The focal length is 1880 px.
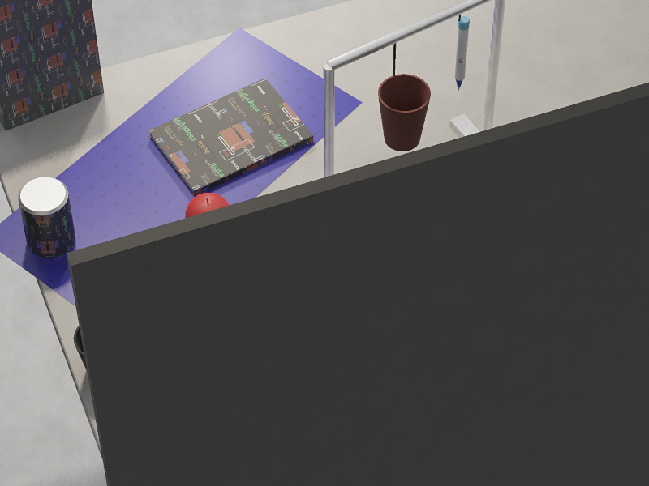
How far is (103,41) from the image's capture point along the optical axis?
4.352 metres

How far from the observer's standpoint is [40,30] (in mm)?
2871

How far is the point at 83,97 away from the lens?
302.5 centimetres

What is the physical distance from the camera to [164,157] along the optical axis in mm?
2954

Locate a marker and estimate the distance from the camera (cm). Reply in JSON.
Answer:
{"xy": [462, 50], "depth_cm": 271.9}

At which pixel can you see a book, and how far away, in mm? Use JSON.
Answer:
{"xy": [230, 136], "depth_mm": 2962}

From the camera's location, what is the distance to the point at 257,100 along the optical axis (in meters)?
3.010

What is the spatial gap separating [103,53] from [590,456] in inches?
71.28

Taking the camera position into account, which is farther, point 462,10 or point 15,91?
point 15,91

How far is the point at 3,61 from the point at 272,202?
826 millimetres

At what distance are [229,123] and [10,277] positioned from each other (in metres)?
1.100

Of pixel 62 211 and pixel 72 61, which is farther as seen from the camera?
pixel 72 61

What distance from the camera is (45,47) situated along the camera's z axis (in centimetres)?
290.2

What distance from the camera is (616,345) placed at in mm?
2751

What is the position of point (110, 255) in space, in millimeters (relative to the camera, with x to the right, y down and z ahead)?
(-247, 15, 2164)

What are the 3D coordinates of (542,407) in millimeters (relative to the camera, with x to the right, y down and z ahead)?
(326, 247, 2809)

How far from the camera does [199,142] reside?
2.953m

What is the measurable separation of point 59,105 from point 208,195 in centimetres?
34.7

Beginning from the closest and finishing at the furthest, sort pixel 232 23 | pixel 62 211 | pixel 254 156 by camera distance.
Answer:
pixel 62 211 → pixel 254 156 → pixel 232 23
